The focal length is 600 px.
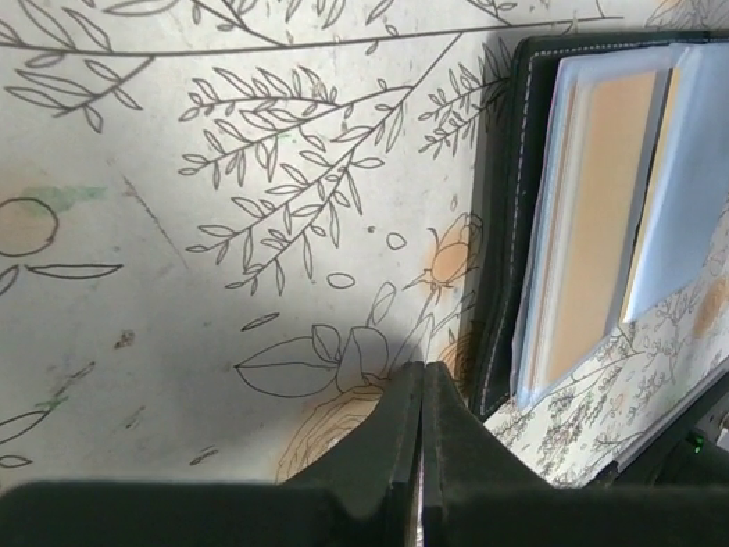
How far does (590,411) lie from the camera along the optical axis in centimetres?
24.5

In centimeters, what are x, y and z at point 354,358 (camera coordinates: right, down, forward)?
(-0.2, 1.9, 13.4)

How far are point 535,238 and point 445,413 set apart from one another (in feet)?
0.20

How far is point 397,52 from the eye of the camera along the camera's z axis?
11.1cm

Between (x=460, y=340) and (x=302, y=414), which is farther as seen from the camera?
(x=460, y=340)

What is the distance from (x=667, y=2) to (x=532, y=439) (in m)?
0.15

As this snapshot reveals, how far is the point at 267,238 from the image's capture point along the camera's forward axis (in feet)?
0.35

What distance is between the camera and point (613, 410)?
26.7cm

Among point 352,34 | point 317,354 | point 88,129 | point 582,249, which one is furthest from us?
point 582,249

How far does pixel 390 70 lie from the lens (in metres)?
0.11

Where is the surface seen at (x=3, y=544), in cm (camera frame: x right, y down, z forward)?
(-1.9, 1.4, 3.3)

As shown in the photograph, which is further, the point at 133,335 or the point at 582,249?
the point at 582,249

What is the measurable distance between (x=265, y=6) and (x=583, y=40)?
0.08 m

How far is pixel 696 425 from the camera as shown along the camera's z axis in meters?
0.35

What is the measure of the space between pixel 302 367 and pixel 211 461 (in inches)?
0.98

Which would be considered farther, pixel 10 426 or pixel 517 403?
pixel 517 403

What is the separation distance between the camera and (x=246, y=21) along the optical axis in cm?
9.1

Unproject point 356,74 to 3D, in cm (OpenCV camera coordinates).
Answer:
(-0.1, -3.5, 10.7)

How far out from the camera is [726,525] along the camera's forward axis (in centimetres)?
3.0

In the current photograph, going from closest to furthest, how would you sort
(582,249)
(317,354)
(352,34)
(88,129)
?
(88,129), (352,34), (317,354), (582,249)

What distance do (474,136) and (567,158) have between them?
0.02 metres

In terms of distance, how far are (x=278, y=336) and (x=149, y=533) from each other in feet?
0.28

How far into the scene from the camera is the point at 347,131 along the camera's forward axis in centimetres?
11.0
